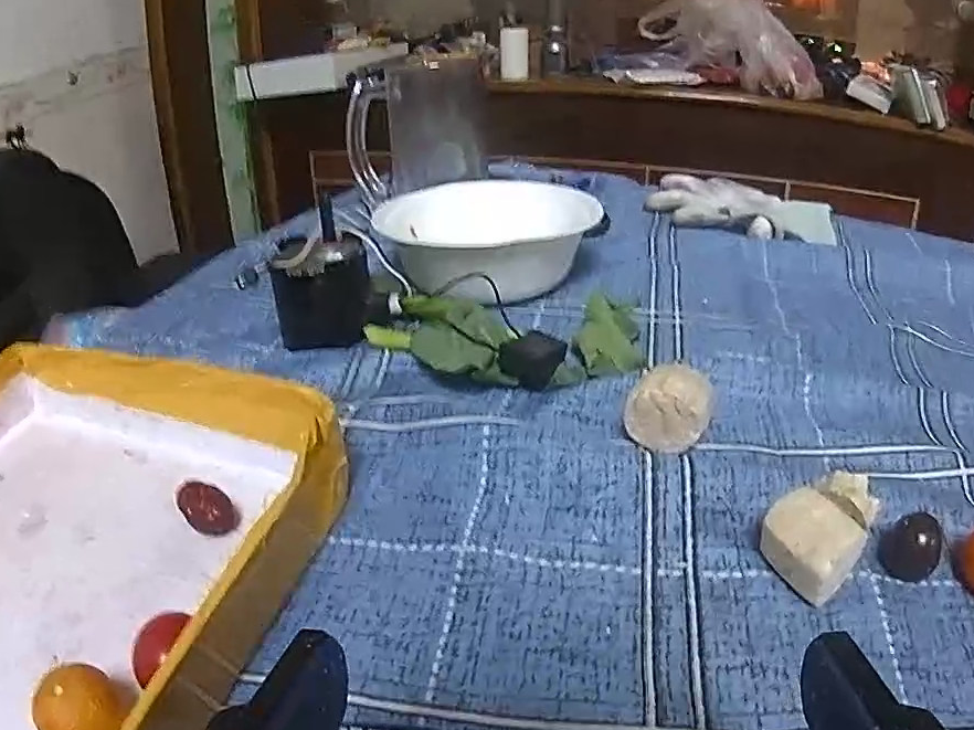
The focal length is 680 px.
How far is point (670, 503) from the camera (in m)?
0.275
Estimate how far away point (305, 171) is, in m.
1.051
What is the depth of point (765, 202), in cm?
55.8
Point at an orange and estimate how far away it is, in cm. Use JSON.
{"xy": [74, 707], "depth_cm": 15.0}
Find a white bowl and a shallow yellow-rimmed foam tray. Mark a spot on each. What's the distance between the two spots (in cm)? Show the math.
White bowl: pixel (516, 257), depth ≈ 38.8 cm
Shallow yellow-rimmed foam tray: pixel (13, 537), depth ≈ 22.7 cm
Offset across the image ≈ 26.5 cm
Depth offset = 38.8 - 22.7 = 16.1 cm
Total distance = sqrt(offset across the image^2 + depth offset^2) = sqrt(26.5^2 + 16.1^2) = 31.0 cm
